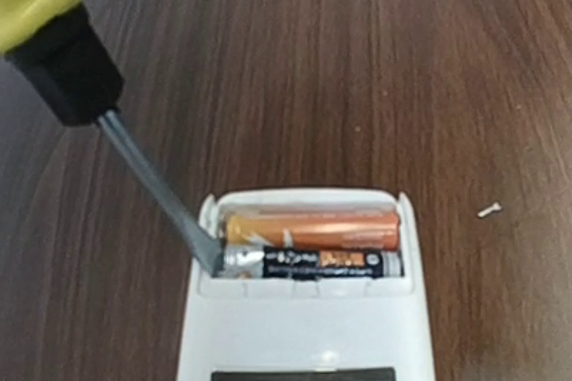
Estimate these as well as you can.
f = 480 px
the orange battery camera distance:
11.7 cm
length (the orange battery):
4.2 cm
